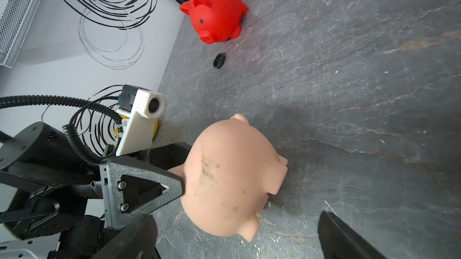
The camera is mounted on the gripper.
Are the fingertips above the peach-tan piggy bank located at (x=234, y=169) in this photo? no
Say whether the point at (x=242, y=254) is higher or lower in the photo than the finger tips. lower
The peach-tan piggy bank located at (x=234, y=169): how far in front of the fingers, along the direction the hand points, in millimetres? 54 millimeters
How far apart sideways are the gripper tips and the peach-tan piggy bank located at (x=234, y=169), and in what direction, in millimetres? left by 8 millimeters
